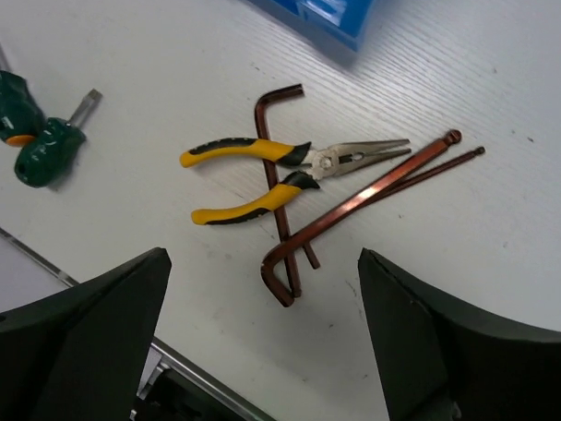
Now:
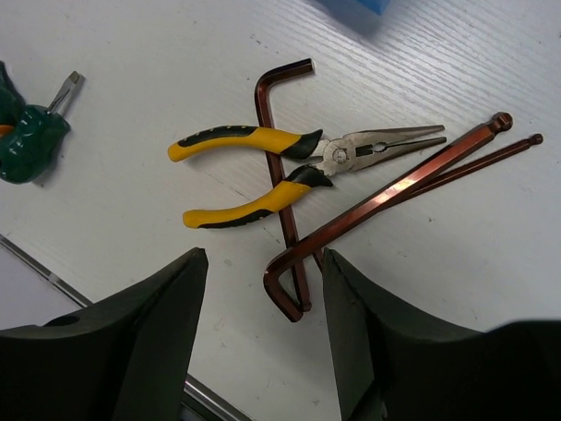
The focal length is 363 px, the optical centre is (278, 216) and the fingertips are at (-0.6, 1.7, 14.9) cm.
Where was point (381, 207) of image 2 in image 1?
[360, 206]
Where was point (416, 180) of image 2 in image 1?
[388, 183]
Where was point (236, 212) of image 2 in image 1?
[238, 211]
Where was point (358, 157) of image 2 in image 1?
[341, 164]
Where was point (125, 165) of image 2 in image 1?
[137, 172]
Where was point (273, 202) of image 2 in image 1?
[270, 202]
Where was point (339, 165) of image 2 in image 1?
[325, 171]
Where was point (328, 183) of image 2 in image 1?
[315, 186]
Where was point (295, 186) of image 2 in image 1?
[289, 188]
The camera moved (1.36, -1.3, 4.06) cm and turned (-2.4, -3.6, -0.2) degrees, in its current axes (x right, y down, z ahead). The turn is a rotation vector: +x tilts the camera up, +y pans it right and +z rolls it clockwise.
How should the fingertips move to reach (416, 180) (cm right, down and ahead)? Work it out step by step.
Same point in image 1: (388, 183)
Lens distortion: small
Corrected for the turn = (388, 183) rotated by (2.4, 3.6, 0.2) degrees = (414, 167)
Shift in y = 167 - 180 = -13 px
Pixels from centre = 167 - 216 = -49 px
Depth = (focal length · move down - pixels from centre · move ahead) / shift = (363 · (-1.3) - (-49) · 4.06) / (-13) = (-471.9 - (-198.94)) / (-13) = -272.96 / (-13) = 21.0 cm
Right of the camera = (x - centre x) · depth / focal length = (416 - 278) · 21.0 / 363 = 8.0 cm
Down from the camera = (y - centre y) · depth / focal length = (180 - 216) · 21.0 / 363 = -2.1 cm
Offset = (right, down, depth) - fingertips = (8.0, -2.1, 21.0) - (-0.6, 1.7, 14.9) = (8.6, -3.8, 6.1) cm
Between the fingers? no
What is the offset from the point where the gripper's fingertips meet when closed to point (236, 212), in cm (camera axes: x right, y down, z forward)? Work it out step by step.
Same point in image 1: (238, 211)
Lens distortion: small
Corrected for the turn = (238, 211) rotated by (2.4, 3.6, 0.2) degrees = (261, 196)
Shift in x = 261 - 236 = 25 px
Pixels from centre = 261 - 278 = -17 px
Depth = (focal length · move right - pixels from centre · move ahead) / shift = (363 · 1.36 - (-17) · 4.06) / 25 = (493.68 - (-69.02)) / 25 = 562.7 / 25 = 22.5 cm
Right of the camera = (x - centre x) · depth / focal length = (236 - 278) · 22.5 / 363 = -2.6 cm
Down from the camera = (y - centre y) · depth / focal length = (212 - 216) · 22.5 / 363 = -0.2 cm
Offset = (right, down, depth) - fingertips = (-2.6, -0.2, 22.5) - (-0.6, 1.7, 14.9) = (-2.0, -1.9, 7.6) cm
Between the fingers? no
